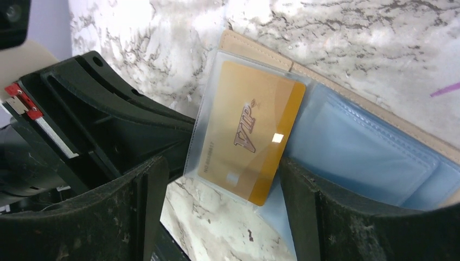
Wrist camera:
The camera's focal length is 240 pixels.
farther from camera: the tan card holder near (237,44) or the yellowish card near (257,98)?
The tan card holder.
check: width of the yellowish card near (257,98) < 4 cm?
No.
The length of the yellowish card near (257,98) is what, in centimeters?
Roughly 8.4 cm.
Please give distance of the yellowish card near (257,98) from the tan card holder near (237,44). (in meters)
Roughly 0.052 m.
